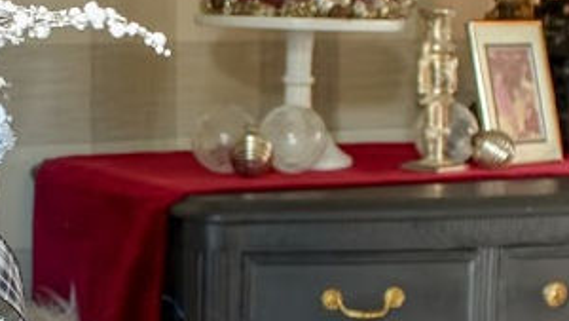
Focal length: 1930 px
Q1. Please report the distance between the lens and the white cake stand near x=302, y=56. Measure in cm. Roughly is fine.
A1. 249 cm.

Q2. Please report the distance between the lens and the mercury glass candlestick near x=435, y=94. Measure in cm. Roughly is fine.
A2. 249 cm.

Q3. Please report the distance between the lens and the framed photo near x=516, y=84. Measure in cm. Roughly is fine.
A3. 256 cm.

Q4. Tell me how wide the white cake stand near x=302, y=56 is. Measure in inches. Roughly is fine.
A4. 9 in.

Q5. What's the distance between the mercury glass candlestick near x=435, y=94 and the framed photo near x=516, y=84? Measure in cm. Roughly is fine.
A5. 14 cm.

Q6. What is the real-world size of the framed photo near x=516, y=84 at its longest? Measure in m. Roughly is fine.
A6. 0.19 m.

